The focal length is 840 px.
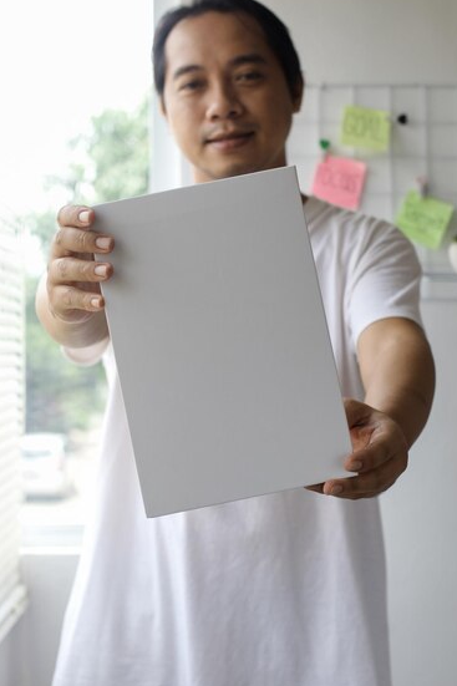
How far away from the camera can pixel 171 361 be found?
840mm

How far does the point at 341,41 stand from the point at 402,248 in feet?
2.30

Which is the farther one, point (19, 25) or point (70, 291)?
point (19, 25)

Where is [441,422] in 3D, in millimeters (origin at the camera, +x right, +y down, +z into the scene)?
(443, 166, 1742)

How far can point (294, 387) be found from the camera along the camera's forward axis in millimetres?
835

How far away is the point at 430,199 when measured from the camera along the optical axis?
5.71 feet

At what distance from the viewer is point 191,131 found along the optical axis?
48.5 inches

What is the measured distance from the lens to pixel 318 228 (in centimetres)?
125

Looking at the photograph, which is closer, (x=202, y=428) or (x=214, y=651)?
(x=202, y=428)

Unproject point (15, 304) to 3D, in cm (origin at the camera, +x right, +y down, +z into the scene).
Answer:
(-42, -8, 166)

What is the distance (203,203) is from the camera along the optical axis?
0.82 m

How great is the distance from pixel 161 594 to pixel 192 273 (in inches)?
21.6

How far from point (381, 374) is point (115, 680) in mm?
563

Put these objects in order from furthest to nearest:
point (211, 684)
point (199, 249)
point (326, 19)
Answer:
point (326, 19) > point (211, 684) > point (199, 249)

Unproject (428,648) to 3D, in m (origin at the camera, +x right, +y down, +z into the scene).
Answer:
(0.42, 0.64, 1.74)

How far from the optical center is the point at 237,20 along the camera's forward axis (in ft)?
4.06

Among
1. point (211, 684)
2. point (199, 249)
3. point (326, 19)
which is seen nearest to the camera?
point (199, 249)

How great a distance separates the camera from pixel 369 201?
1.75m

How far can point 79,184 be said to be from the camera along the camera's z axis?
1.96m

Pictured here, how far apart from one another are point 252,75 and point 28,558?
106 centimetres

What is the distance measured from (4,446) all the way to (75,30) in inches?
37.9

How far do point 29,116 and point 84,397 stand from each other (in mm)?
663
